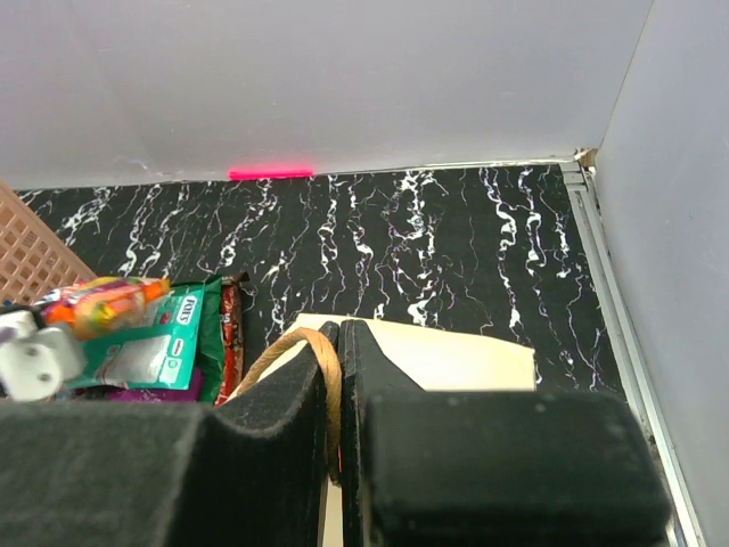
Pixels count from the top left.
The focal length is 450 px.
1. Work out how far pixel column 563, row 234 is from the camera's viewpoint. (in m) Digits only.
0.652
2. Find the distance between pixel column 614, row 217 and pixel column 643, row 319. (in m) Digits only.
0.175
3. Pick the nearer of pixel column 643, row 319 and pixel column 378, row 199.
pixel column 643, row 319
